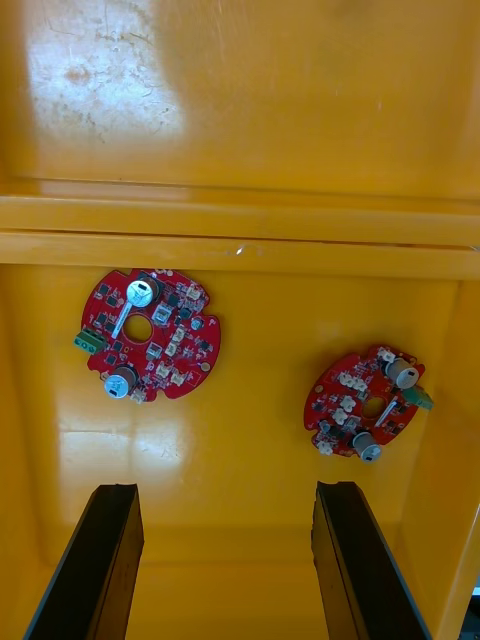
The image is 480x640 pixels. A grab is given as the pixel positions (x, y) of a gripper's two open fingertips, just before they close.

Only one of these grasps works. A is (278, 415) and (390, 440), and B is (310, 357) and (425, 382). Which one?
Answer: A

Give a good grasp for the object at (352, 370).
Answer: [[299, 380], [407, 416]]

